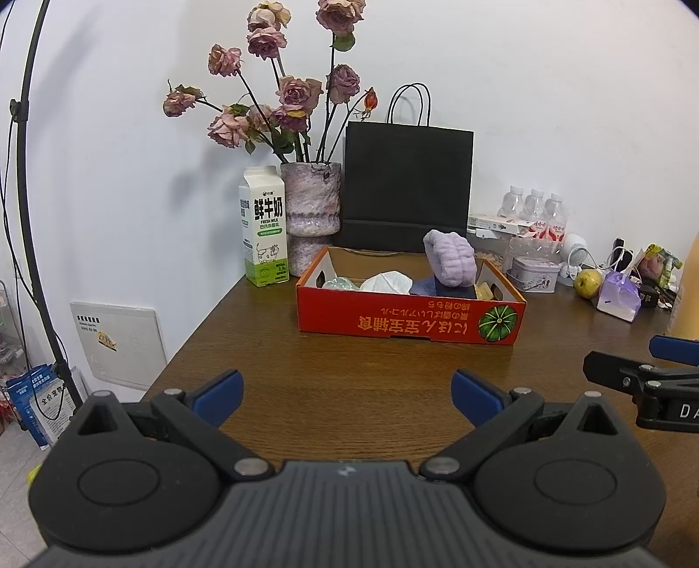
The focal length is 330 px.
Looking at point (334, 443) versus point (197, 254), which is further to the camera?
point (197, 254)

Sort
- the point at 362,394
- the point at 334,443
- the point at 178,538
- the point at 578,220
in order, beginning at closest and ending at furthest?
the point at 178,538
the point at 334,443
the point at 362,394
the point at 578,220

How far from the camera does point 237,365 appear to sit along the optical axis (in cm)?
38.6

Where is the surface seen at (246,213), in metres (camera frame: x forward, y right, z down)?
(0.594, -0.194, -0.149)

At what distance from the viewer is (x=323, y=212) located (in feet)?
2.063

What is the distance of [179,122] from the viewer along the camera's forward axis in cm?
66.7

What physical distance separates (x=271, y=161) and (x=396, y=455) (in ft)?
2.206

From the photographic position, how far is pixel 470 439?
0.223 ft

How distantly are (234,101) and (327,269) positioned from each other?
0.476m

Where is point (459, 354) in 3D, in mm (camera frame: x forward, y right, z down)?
(423, 153, 86)

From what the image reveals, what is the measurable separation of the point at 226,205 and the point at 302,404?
593 millimetres

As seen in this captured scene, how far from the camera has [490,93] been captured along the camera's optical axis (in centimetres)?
62.0

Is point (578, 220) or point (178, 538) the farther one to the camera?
point (578, 220)

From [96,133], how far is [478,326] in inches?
42.54

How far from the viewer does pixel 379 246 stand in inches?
25.82

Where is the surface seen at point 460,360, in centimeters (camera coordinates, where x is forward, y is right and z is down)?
(40.9, 14.9, 9.1)

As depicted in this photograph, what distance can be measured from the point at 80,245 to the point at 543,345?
1247 mm

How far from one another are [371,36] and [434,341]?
677 millimetres

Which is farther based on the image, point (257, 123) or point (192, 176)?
point (192, 176)

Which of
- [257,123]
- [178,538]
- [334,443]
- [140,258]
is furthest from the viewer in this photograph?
[140,258]

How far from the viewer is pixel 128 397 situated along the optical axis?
0.998m

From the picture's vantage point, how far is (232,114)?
46.4 cm

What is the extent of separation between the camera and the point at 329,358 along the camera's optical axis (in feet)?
1.352
